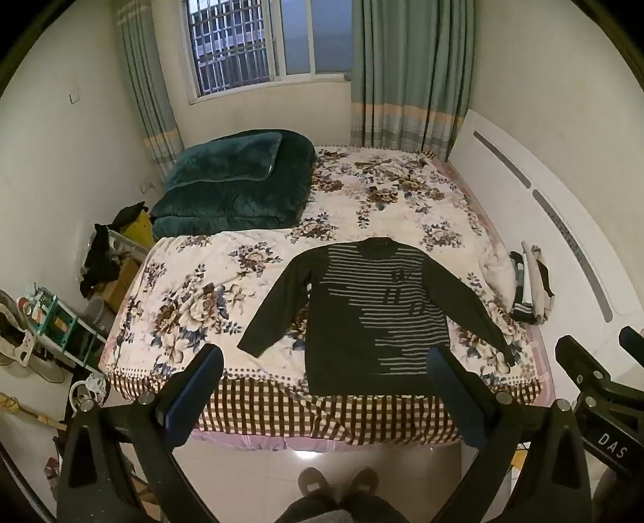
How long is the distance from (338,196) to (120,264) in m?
1.62

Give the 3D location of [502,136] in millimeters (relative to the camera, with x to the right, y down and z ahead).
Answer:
(1043, -780, 986)

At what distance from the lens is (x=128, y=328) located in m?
0.81

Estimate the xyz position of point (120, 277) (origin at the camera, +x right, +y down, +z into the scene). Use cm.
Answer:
(-144.3, 4.8, 130.6)

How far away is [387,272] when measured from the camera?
93.5 cm

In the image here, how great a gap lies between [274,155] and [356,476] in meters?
1.62

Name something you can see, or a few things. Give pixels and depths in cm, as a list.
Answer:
- dark long-sleeved sweater (374, 318): 81.3 cm
- folded green quilt (233, 184): 112.8 cm
- floral bed cover (201, 297): 89.1 cm

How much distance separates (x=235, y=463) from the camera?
2.747ft

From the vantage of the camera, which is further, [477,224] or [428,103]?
[428,103]

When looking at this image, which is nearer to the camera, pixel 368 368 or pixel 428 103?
pixel 368 368

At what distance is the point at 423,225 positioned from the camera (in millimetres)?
1089

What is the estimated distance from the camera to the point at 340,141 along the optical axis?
5.967 ft

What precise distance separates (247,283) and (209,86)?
1973 mm

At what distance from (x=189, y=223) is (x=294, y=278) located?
0.68 m

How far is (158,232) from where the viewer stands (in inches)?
44.95

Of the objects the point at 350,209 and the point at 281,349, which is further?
the point at 350,209

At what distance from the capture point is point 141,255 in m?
1.55

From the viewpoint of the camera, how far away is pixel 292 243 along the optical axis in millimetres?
1056
